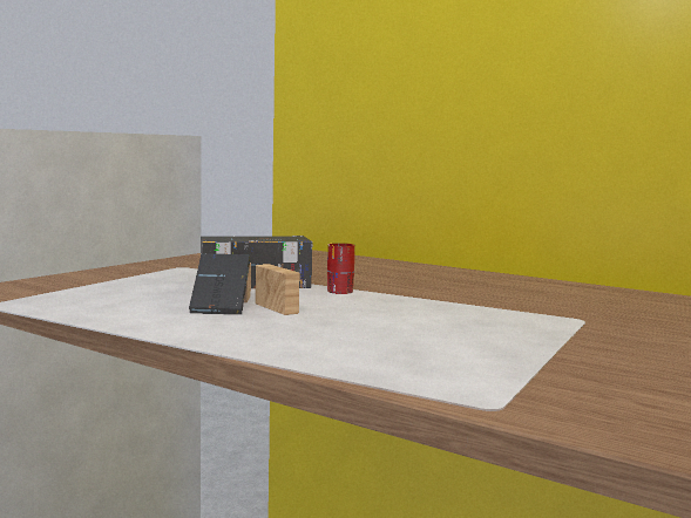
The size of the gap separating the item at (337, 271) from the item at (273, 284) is 0.101 m.
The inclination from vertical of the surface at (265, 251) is 0 deg.
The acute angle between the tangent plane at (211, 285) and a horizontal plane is 34 deg.
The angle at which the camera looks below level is 9 deg.
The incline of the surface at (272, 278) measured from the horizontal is 89 deg.
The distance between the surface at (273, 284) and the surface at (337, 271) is 0.131 m.
